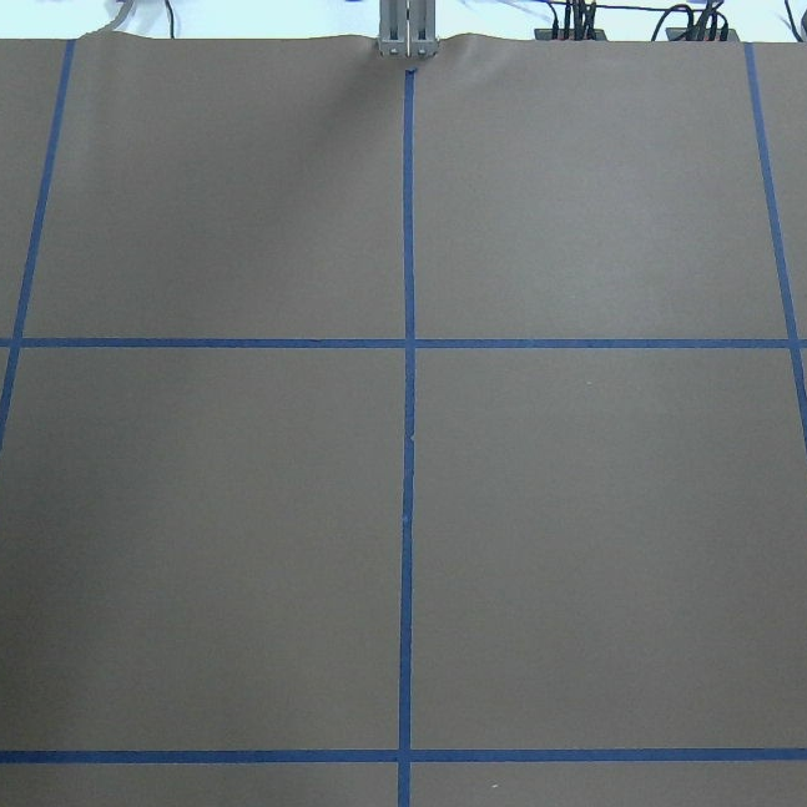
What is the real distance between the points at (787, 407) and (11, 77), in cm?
94.6
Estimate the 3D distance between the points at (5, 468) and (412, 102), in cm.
59.9
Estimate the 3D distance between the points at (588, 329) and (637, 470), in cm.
15.9
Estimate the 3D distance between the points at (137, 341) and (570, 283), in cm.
45.7
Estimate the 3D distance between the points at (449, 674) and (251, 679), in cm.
17.8
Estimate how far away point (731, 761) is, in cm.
76.0
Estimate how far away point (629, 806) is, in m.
0.75
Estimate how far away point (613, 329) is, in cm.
90.6
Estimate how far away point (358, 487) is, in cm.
84.8
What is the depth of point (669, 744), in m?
0.77
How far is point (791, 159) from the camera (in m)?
0.98
